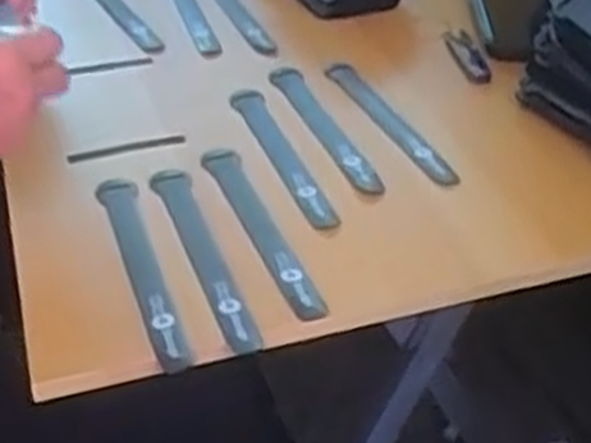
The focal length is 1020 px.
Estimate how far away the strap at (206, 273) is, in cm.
63.7
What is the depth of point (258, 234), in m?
0.650
